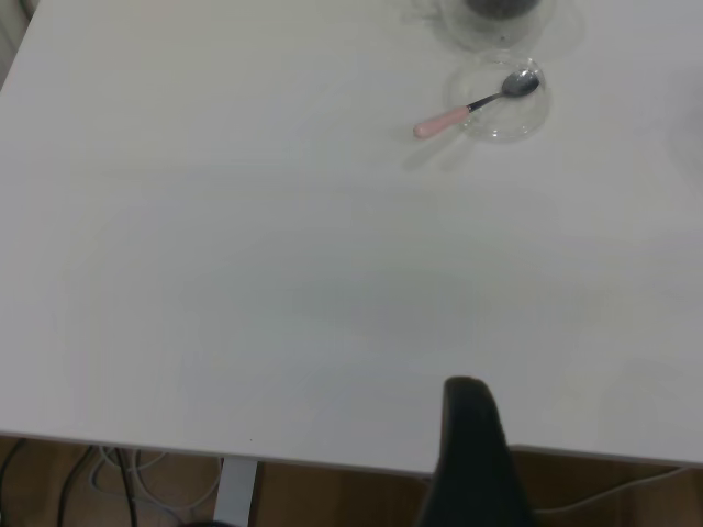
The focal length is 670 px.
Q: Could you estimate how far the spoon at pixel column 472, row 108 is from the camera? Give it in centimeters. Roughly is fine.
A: 58 cm
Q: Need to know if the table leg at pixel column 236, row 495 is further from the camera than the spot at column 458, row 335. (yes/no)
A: Yes
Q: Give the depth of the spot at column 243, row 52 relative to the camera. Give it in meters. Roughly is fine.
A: 0.61 m
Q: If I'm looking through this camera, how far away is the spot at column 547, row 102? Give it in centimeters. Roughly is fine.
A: 58 cm
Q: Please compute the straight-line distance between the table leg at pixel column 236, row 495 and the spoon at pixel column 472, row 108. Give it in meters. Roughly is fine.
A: 1.14 m
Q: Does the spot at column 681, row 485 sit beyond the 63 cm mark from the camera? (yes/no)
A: Yes
